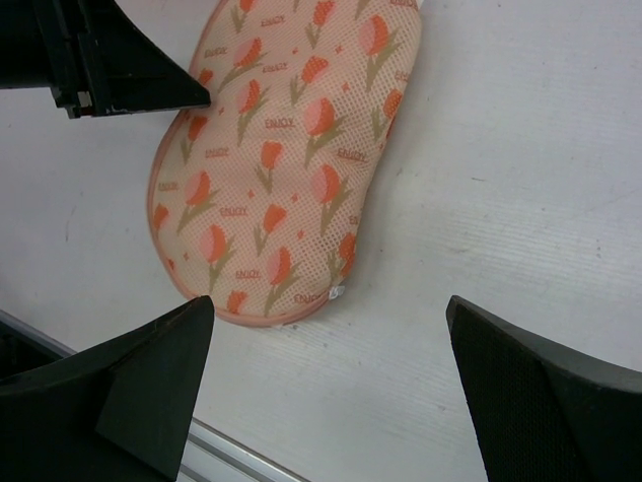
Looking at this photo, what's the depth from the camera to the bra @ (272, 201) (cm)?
About 31.6 cm.
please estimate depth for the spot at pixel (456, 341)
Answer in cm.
About 13.9 cm.
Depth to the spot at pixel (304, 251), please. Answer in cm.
About 29.9 cm.
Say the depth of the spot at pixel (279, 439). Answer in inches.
About 13.3 in.
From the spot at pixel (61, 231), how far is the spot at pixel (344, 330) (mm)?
About 381 mm.
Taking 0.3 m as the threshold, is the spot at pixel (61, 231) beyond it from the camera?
Yes.
